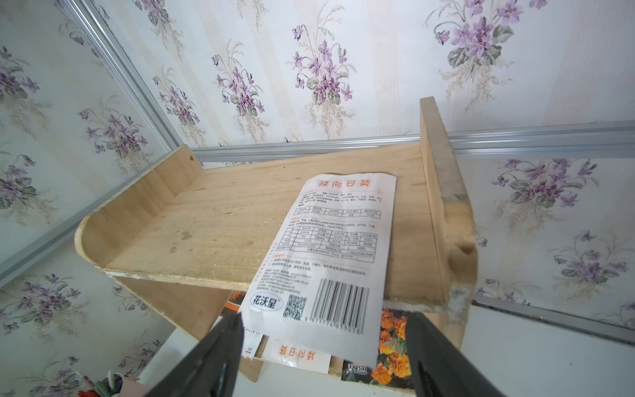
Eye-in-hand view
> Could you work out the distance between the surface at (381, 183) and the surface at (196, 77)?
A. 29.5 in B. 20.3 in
B.
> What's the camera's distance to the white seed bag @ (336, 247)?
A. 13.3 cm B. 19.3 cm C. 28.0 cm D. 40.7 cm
B.
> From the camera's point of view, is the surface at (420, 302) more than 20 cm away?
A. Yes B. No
B.
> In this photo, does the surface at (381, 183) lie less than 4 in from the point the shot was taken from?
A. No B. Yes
A.
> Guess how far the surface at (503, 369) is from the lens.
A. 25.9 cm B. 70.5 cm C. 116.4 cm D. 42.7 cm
D.
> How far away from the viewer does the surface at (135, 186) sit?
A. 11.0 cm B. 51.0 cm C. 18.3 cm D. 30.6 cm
D.
